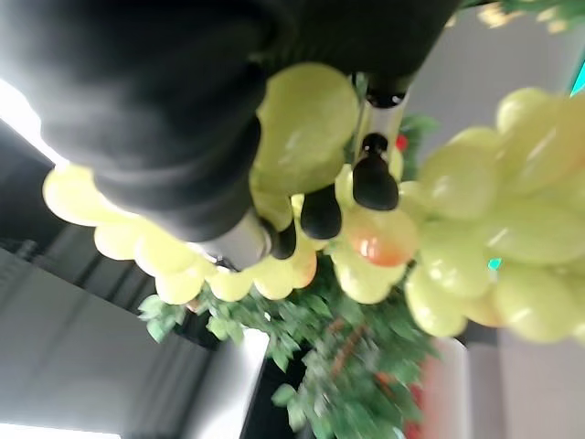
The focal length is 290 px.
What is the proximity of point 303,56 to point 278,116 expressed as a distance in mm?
18

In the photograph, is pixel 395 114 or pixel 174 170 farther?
pixel 395 114

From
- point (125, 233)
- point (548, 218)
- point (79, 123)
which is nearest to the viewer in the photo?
point (79, 123)

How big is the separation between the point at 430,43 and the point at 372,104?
0.099ft

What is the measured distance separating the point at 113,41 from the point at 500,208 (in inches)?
5.00

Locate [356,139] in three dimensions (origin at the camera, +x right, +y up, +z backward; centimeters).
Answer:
(3.6, 4.3, -13.1)

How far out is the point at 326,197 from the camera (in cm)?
11.7

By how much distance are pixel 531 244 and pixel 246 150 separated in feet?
0.340

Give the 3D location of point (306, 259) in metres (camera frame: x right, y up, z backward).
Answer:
(0.016, -0.015, -0.165)

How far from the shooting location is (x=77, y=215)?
4.74 inches

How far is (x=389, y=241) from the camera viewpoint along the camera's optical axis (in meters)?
0.125

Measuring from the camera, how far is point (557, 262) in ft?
0.320

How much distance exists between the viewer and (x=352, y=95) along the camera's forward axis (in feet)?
0.302

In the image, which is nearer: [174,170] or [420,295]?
[174,170]

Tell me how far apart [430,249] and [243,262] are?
0.268 ft

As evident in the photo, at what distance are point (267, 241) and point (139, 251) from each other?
0.227ft

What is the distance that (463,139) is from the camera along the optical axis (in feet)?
0.388

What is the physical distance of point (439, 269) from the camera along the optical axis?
119mm

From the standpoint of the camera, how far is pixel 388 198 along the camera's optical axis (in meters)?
0.111

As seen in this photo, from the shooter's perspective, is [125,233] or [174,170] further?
[125,233]

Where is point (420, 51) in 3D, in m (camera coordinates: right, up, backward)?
(0.042, 0.054, -0.086)

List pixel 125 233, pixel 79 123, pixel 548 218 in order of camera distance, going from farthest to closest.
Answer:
pixel 125 233 > pixel 548 218 > pixel 79 123

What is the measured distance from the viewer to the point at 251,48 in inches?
2.18
